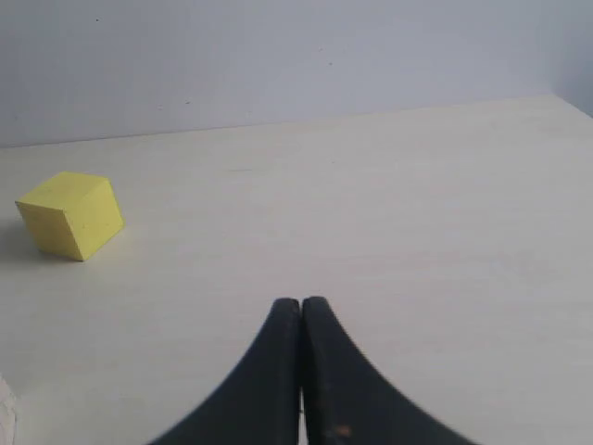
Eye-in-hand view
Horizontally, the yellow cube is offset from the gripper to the left.
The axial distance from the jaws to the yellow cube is 28.9 centimetres.
